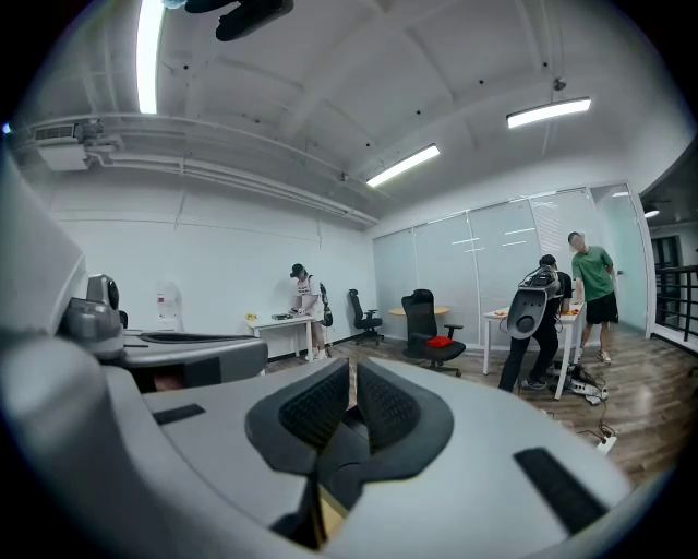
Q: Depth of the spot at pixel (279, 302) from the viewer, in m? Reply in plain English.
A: The depth of the spot at pixel (279, 302) is 2.543 metres.
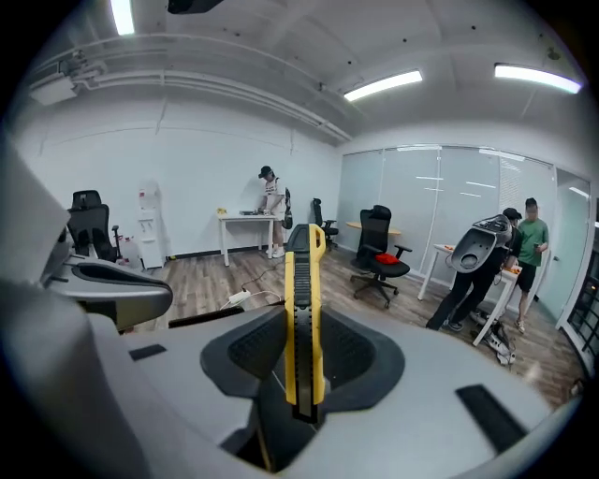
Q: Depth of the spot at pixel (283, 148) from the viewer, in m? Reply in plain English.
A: The depth of the spot at pixel (283, 148) is 2.547 metres.
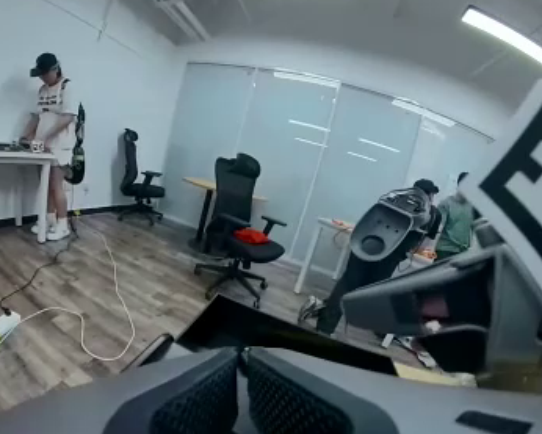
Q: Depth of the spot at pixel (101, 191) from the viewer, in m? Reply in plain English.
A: The depth of the spot at pixel (101, 191) is 2.569 metres.
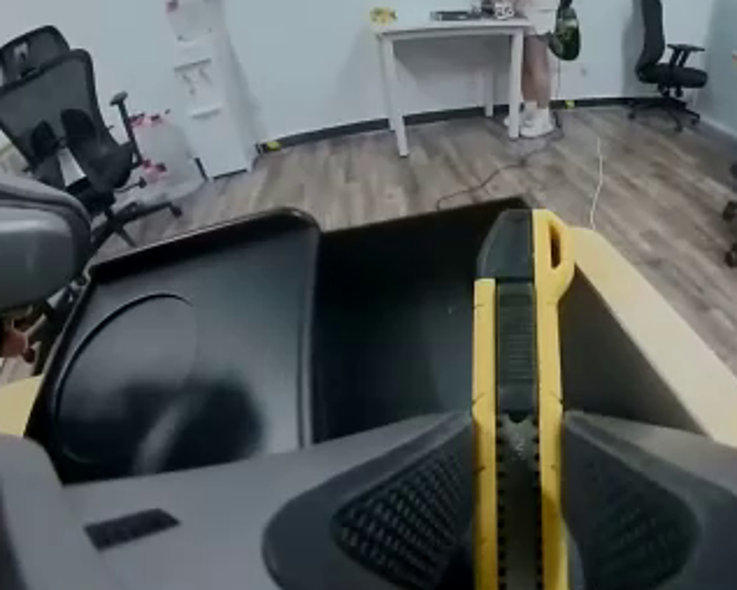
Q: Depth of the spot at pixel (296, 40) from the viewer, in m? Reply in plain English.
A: The depth of the spot at pixel (296, 40) is 2.017 metres.
